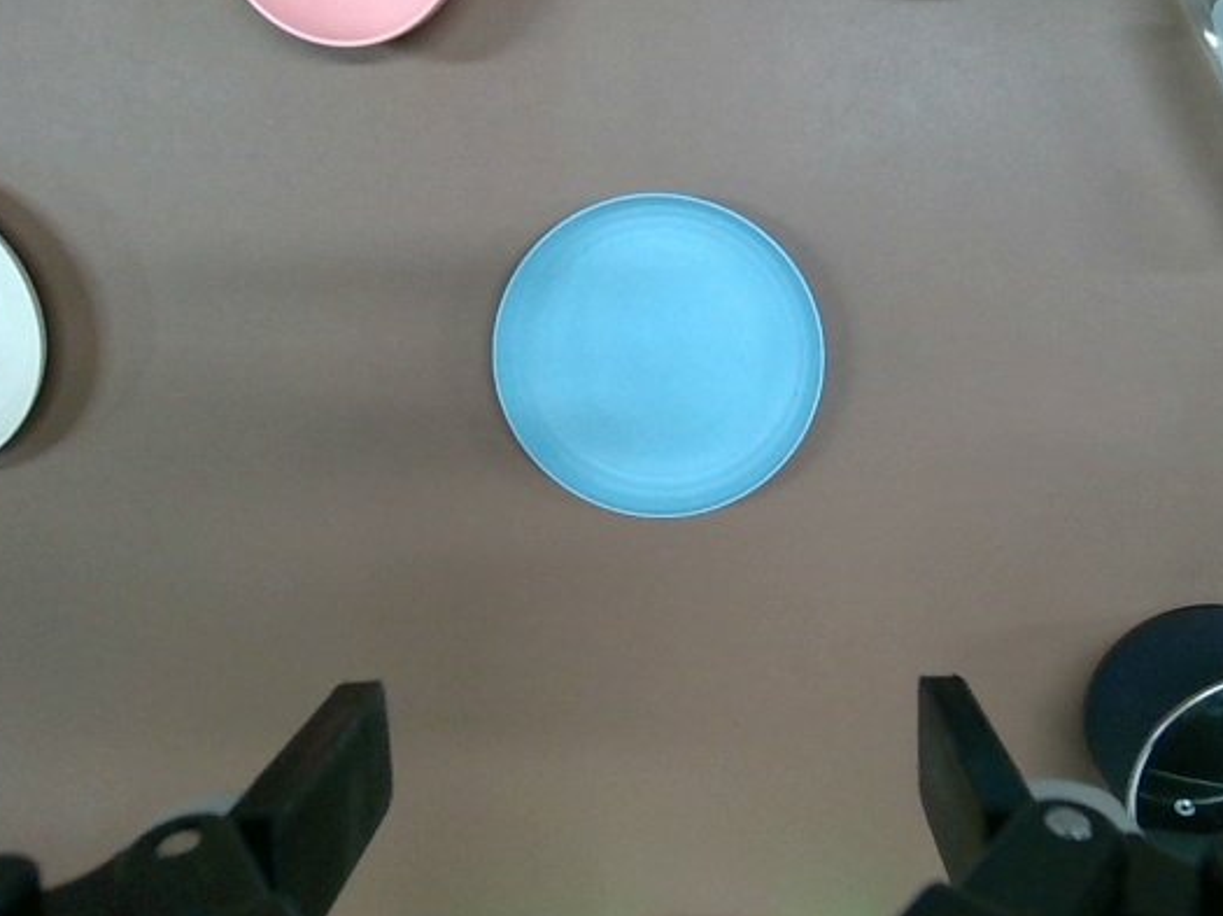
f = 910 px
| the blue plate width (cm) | 20 |
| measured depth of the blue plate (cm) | 57 |
